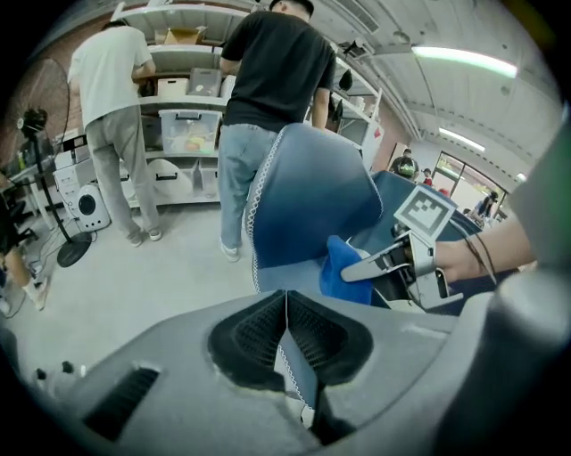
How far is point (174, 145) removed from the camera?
68.4 centimetres

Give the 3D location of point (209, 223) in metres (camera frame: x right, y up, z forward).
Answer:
(-0.669, 0.041, 1.076)

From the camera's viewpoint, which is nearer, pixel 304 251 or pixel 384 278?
pixel 384 278

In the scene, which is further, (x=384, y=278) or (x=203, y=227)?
(x=203, y=227)

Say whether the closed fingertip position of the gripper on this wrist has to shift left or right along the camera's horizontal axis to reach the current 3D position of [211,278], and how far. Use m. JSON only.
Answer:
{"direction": "left", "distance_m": 0.475}

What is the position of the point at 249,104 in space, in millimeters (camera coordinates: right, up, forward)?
(-149, 497, 419)

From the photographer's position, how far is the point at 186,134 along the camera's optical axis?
0.674 meters

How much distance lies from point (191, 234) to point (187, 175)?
0.478 m

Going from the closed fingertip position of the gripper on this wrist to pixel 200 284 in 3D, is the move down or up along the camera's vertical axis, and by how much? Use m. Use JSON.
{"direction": "down", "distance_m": 0.289}

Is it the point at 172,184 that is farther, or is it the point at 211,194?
the point at 211,194

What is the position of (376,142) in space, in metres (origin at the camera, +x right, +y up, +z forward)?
(1.502, 1.427, 1.792)

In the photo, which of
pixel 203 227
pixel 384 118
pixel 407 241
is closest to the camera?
pixel 407 241

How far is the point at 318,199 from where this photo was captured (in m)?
0.334

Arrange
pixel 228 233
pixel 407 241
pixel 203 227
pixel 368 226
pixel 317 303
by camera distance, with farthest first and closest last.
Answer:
1. pixel 203 227
2. pixel 228 233
3. pixel 368 226
4. pixel 407 241
5. pixel 317 303

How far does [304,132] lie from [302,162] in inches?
2.94

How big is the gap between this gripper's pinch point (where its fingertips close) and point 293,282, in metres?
0.269

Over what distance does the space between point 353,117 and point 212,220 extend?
2.298 metres

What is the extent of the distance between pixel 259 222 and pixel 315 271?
246 millimetres

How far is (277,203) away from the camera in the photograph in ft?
0.929

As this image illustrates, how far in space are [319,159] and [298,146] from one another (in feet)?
0.210

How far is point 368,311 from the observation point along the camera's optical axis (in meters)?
0.063

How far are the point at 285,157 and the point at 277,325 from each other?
278 mm

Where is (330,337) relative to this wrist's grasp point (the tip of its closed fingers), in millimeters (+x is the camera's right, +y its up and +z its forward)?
(15, -5, -52)

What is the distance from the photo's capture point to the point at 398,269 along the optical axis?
168 mm

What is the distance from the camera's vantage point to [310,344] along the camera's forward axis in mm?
75

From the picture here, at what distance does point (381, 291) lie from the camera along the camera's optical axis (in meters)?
0.190

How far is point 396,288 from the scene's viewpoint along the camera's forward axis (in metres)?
0.183
